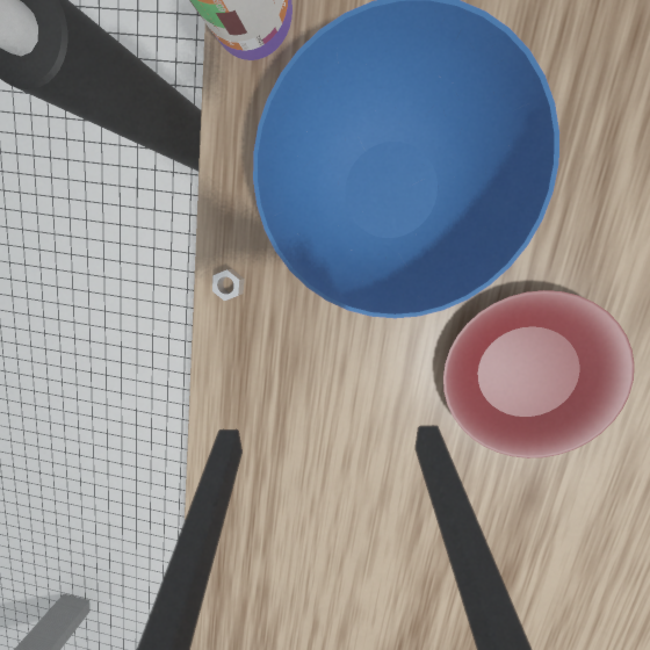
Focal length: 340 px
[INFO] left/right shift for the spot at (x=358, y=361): 32 millimetres to the right
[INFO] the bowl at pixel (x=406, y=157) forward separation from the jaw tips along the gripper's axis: 213 millimetres
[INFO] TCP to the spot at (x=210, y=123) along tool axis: 247 millimetres
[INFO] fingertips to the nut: 227 millimetres
